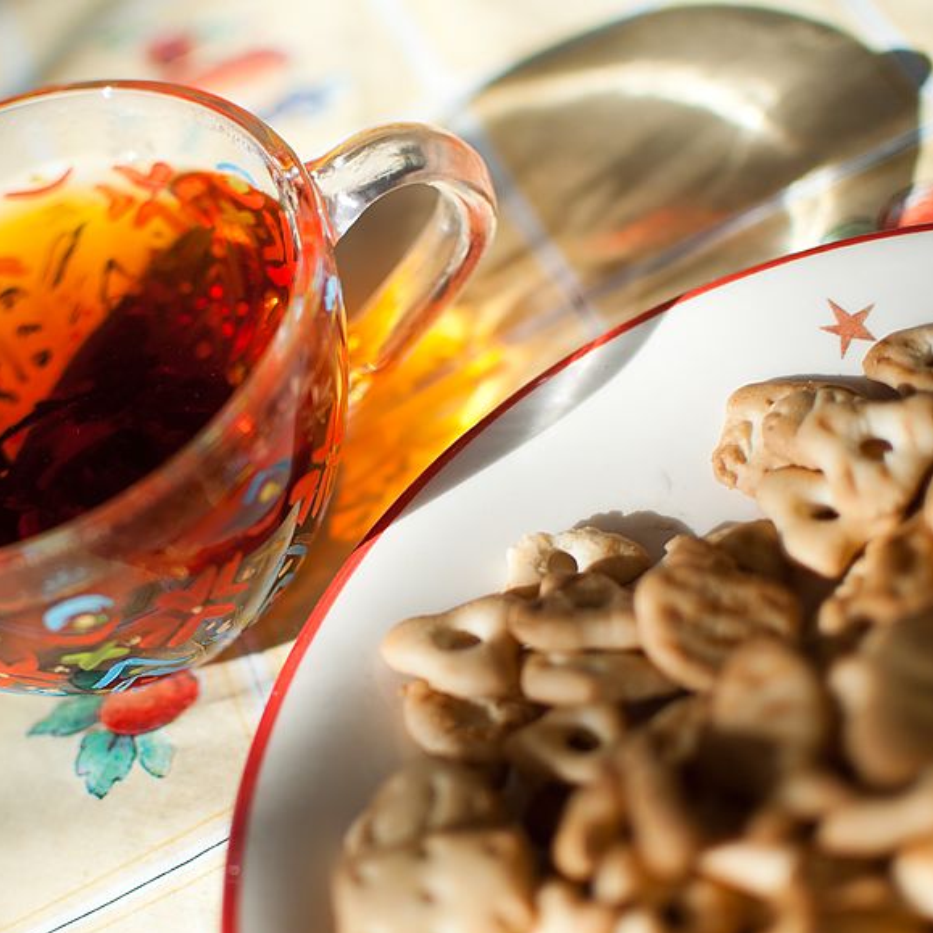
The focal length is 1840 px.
The depth gap between the cracker at (437, 898) and the farther cup handle at (437, 239) is 6.1 cm.
The camera's distance to the spot at pixel (94, 15) is greater than its distance to the spot at pixel (297, 877) by 14.0 cm.
In camera coordinates, the spot at pixel (92, 174) has a depth of 28.3 cm.
From where the picture was taken, the spot at pixel (853, 168) is about 29.9 cm away.
The cup handle at (437, 239) and the cracker at (437, 898) sit about 10.7 cm from each other.
From the spot at pixel (92, 174) to the spot at pixel (297, 877) it is 11.7 cm.
